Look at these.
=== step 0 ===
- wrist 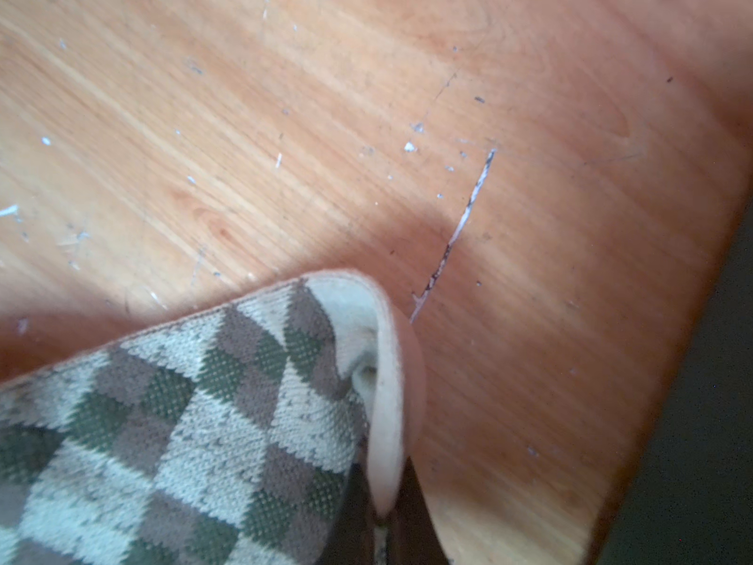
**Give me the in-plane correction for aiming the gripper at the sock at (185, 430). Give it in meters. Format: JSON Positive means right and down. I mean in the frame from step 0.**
{"right_m": -0.054, "down_m": -0.012}

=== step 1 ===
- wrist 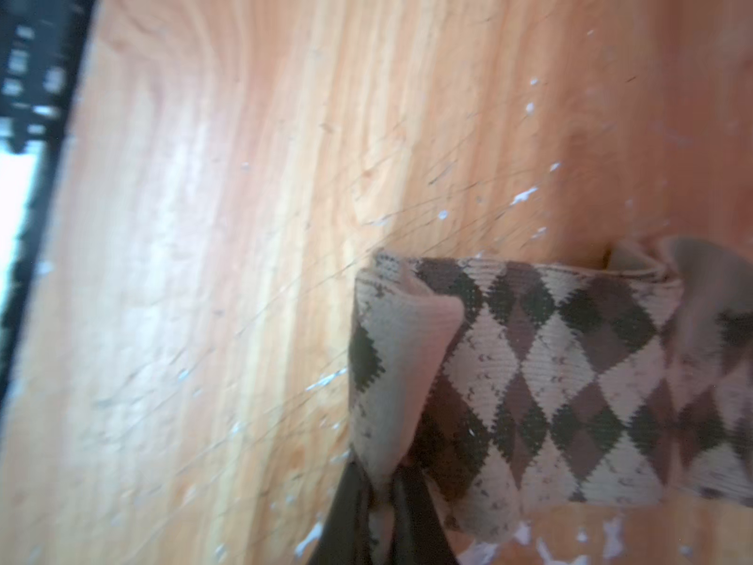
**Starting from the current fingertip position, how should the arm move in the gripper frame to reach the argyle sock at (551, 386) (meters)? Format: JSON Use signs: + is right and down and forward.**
{"right_m": 0.062, "down_m": -0.003, "forward_m": 0.022}

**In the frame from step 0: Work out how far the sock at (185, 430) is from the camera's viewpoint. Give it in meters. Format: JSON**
{"result_m": 0.088}

